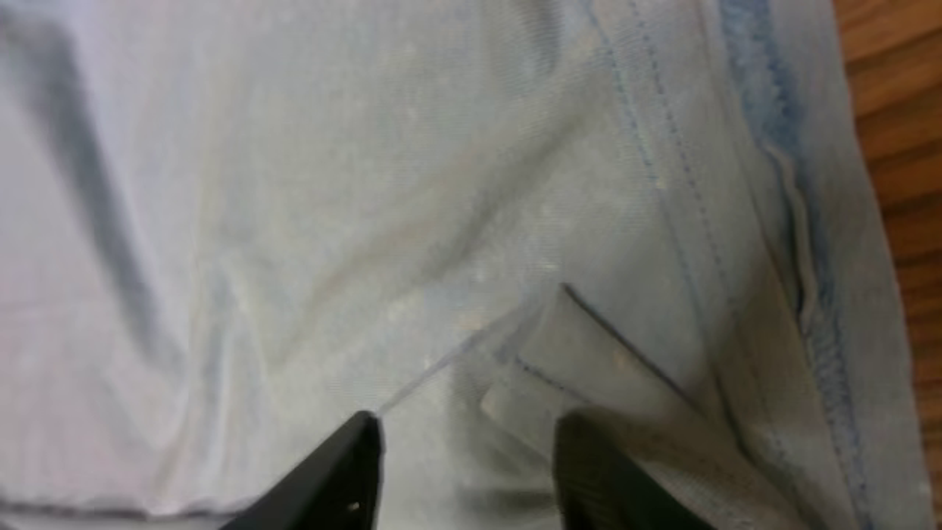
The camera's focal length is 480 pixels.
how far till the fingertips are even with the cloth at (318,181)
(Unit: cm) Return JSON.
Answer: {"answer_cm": 6.4}
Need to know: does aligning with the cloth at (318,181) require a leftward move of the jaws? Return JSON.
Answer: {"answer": true}
